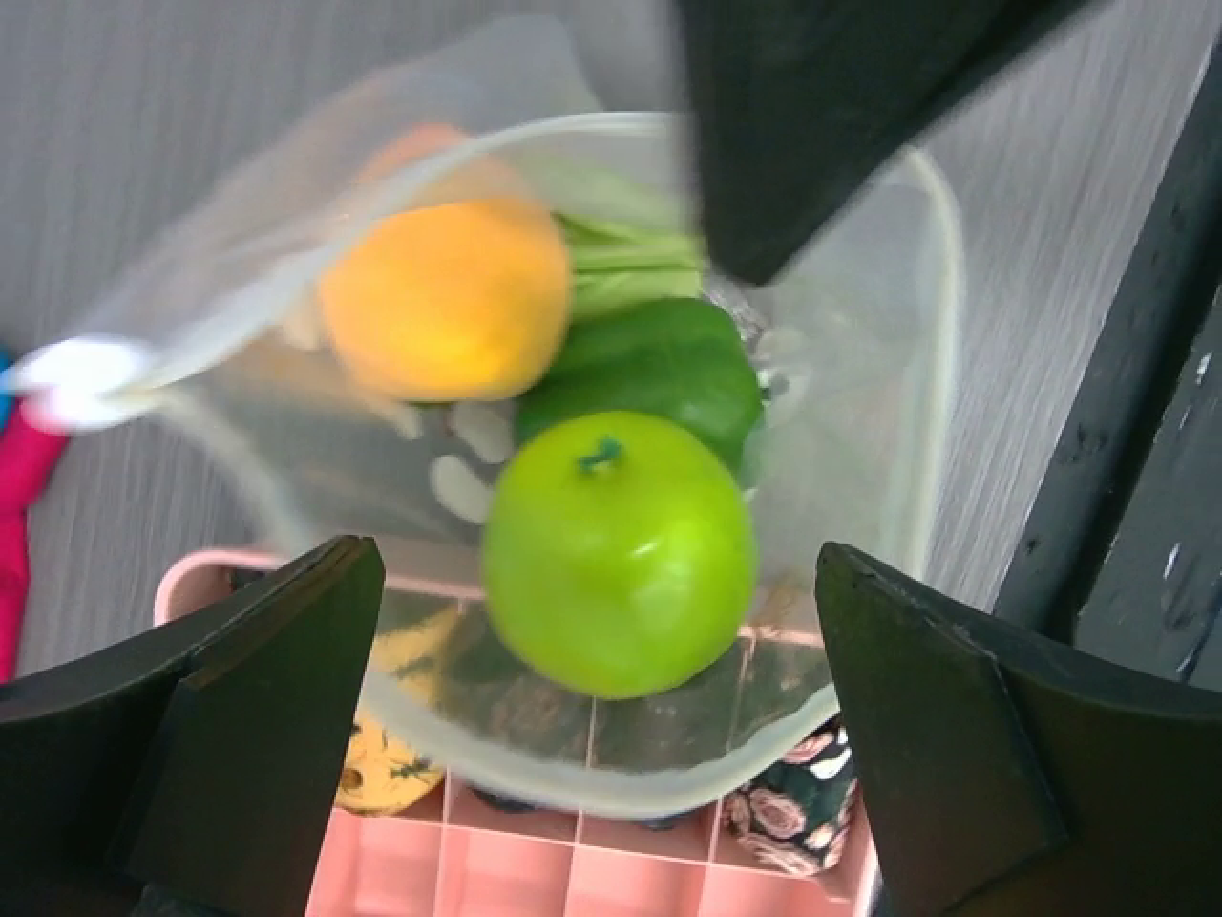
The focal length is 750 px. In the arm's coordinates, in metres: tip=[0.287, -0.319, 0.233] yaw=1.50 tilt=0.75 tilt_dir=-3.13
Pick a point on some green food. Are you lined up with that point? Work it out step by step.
Green food: at (669, 358)
Where the gripper would land, going straight down: (608, 519)
Error right in the picture ≈ 0.015 m
Error up in the picture ≈ 0.039 m
Picture right, in the arm's axes = (cos(yaw), sin(yaw)) = (cos(1.50), sin(1.50)) = (0.071, 0.997)
Picture up, in the arm's axes = (-sin(yaw), cos(yaw)) = (-0.997, 0.071)
Move = error right · picture right + error up · picture up = 0.015 · (0.071, 0.997) + 0.039 · (-0.997, 0.071) = (-0.038, 0.018) m
Target = tip + move = (0.287, -0.319) + (-0.038, 0.018) = (0.249, -0.301) m
Length of the move = √((-0.038)² + 0.018²) = 0.042 m
Lined up (within 0.02 m)? 0.042 ≥ 0.02, so no
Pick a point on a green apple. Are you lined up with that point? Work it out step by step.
Green apple: at (617, 533)
Where the gripper would land, going straight down: (608, 519)
Error right in the picture ≈ 0.002 m
Error up in the picture ≈ -0.004 m
Picture right, in the arm's axes = (cos(yaw), sin(yaw)) = (cos(1.50), sin(1.50)) = (0.071, 0.997)
Picture up, in the arm's axes = (-sin(yaw), cos(yaw)) = (-0.997, 0.071)
Move = error right · picture right + error up · picture up = 0.002 · (0.071, 0.997) + (-0.004) · (-0.997, 0.071) = (0.004, 0.002) m
Target = tip + move = (0.287, -0.319) + (0.004, 0.002) = (0.291, -0.317) m
Length of the move = √(0.004² + 0.002²) = 0.004 m
Lined up (within 0.02 m)? 0.004 < 0.02, so yes
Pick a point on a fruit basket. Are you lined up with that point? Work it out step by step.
Fruit basket: at (447, 858)
Where the gripper would land, going straight down: (608, 519)
Error right in the picture ≈ -0.098 m
Error up in the picture ≈ -0.221 m
Picture right, in the arm's axes = (cos(yaw), sin(yaw)) = (cos(1.50), sin(1.50)) = (0.071, 0.997)
Picture up, in the arm's axes = (-sin(yaw), cos(yaw)) = (-0.997, 0.071)
Move = error right · picture right + error up · picture up = -0.098 · (0.071, 0.997) + (-0.221) · (-0.997, 0.071) = (0.213, -0.113) m
Target = tip + move = (0.287, -0.319) + (0.213, -0.113) = (0.500, -0.432) m
Length of the move = √(0.213² + (-0.113)²) = 0.241 m
Lined up (within 0.02 m)? 0.241 ≥ 0.02, so no
